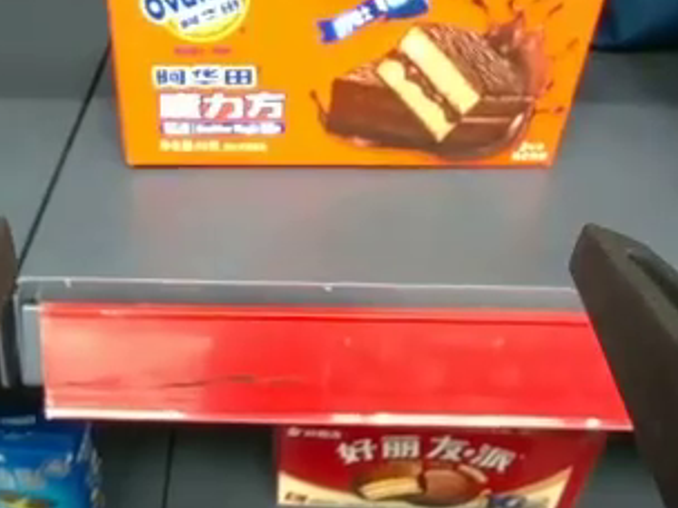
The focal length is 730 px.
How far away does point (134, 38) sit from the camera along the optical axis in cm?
25.8

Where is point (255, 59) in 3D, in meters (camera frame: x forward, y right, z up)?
(0.271, -0.031, 0.072)

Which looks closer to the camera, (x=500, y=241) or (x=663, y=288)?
(x=663, y=288)

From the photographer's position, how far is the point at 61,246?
9.94 inches

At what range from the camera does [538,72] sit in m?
0.297

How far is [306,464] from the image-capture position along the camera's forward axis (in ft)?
1.971

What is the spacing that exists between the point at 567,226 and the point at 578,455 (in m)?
0.364

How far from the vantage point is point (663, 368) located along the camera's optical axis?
104 mm

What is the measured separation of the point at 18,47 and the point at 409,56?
22.2 cm

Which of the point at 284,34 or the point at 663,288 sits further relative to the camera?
the point at 284,34

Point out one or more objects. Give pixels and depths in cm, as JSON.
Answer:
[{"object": "orange box", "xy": [351, 23], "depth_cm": 26.9}, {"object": "red price rail", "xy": [429, 368], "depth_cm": 25.3}]

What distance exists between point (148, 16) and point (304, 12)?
56 millimetres

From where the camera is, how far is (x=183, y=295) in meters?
0.247

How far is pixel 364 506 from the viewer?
63.0 centimetres

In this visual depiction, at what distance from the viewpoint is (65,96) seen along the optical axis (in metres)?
0.340

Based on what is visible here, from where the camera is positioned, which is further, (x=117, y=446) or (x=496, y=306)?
(x=117, y=446)

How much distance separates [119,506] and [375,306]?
1.466 ft

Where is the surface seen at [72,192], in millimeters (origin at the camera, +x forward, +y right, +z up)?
(278, -105, 24)
